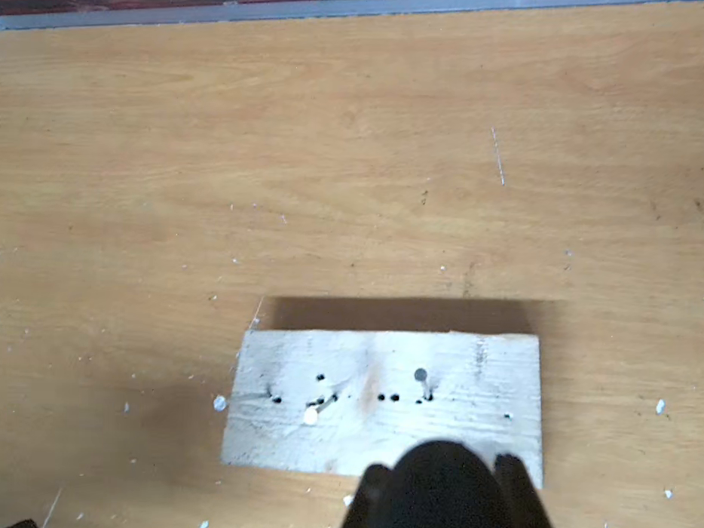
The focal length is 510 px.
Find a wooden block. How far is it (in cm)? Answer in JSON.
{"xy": [338, 397], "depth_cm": 32.1}
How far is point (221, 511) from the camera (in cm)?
34.6
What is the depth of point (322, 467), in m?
0.307
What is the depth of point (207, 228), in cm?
43.9
